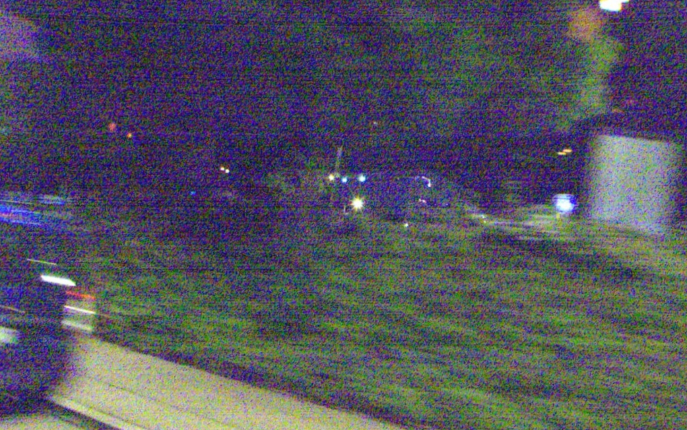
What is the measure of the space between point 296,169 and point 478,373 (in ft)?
157

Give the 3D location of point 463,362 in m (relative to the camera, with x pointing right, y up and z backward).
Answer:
(1.47, -1.74, -7.93)

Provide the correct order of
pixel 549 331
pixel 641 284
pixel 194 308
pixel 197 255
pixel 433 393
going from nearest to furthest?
pixel 433 393, pixel 549 331, pixel 641 284, pixel 194 308, pixel 197 255

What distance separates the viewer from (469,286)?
34.0 ft

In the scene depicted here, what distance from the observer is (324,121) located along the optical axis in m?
11.3

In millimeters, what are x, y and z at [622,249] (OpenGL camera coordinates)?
(4320, -503, -10016)

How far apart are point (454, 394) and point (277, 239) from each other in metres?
7.04

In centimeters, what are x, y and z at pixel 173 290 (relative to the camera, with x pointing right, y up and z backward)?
(-283, -123, -1127)

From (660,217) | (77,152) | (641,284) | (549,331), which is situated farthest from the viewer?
(77,152)

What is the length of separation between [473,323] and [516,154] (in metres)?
6.86

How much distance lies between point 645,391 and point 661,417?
0.36 meters

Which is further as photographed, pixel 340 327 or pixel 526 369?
pixel 340 327

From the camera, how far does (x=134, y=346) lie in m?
9.88

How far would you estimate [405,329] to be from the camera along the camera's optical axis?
9.38m

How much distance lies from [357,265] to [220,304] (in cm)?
261

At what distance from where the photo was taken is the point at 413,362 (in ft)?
26.7

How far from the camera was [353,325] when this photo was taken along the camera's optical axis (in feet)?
31.9

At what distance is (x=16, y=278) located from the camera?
5515mm

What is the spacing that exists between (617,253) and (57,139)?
12.8 m

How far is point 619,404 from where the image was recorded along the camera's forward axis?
21.9 ft

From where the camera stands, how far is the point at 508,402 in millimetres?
7184

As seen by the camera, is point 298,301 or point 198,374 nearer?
point 198,374

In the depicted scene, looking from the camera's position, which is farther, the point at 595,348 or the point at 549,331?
the point at 549,331
